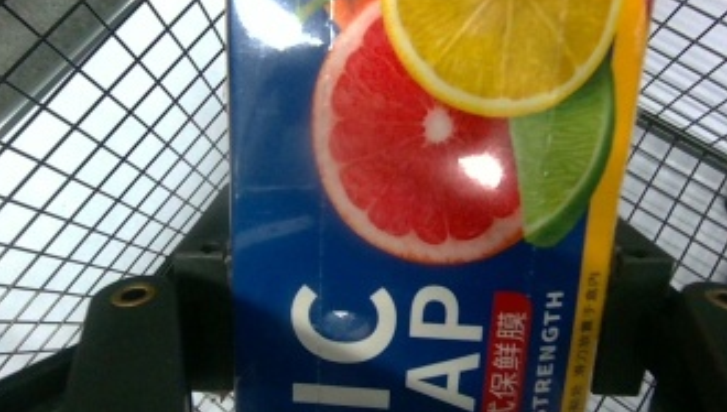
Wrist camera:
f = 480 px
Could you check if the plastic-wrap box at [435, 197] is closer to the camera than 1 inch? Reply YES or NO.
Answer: NO
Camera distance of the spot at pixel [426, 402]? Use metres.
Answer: About 0.062 metres
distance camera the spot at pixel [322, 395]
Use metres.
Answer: About 0.062 metres
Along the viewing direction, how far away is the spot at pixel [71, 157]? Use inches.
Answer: About 9.3 inches
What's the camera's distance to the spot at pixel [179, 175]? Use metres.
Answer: About 0.232 metres
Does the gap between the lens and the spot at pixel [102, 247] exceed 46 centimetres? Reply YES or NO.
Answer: NO
